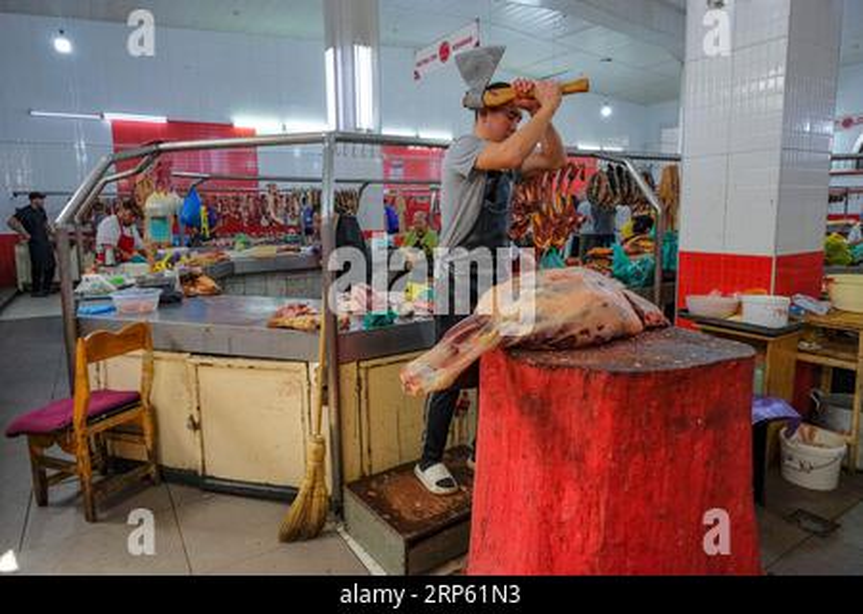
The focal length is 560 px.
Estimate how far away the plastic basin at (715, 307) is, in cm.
277.4
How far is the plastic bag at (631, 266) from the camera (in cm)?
369.1
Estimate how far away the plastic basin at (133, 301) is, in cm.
306.2
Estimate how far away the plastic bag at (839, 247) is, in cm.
423.2
